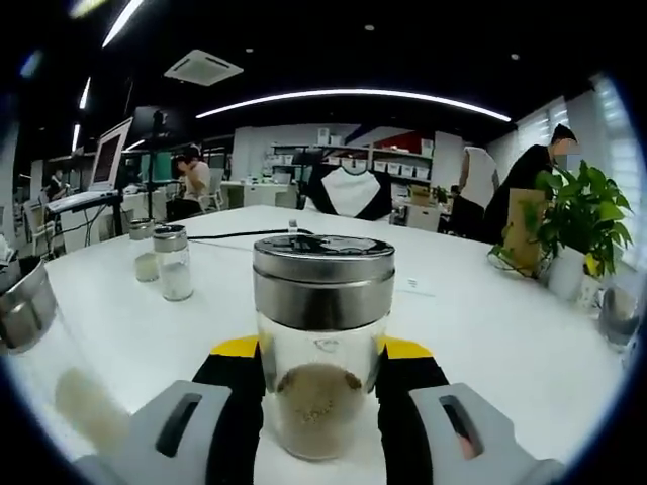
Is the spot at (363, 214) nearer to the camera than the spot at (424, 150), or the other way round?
The spot at (363, 214)
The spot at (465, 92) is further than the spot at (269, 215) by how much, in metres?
Approx. 1.38 metres
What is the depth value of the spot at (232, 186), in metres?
Approx. 3.25 metres
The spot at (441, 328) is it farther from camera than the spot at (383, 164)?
No
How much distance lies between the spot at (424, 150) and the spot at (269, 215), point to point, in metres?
Approx. 4.33 metres
